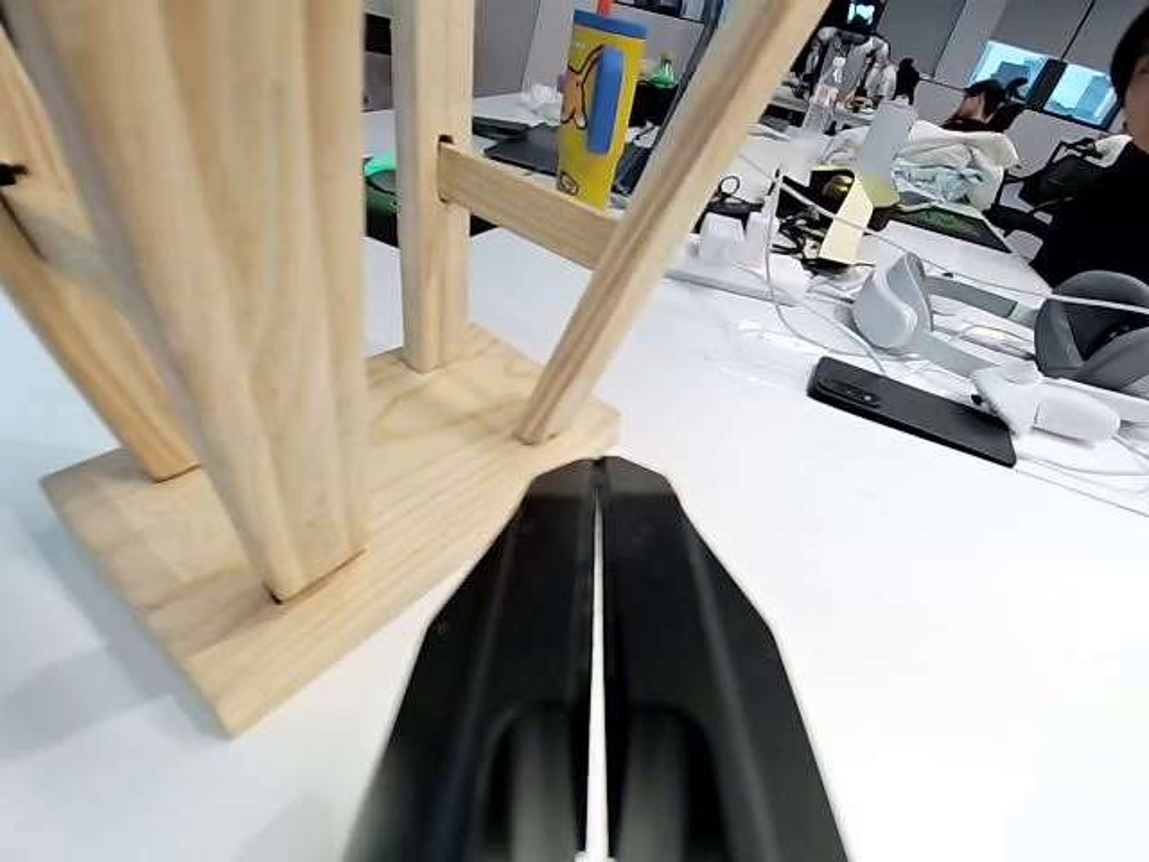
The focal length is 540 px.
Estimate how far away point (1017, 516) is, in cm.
36.6
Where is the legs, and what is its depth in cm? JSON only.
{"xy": [271, 272], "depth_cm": 11.9}
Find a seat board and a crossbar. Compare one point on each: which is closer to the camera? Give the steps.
Seat board: at (234, 593), depth ≈ 19.8 cm
Crossbar: at (512, 202), depth ≈ 24.9 cm
Comparison: 19.8 < 24.9
Closer: seat board
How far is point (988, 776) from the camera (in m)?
0.22
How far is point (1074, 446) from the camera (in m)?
0.46
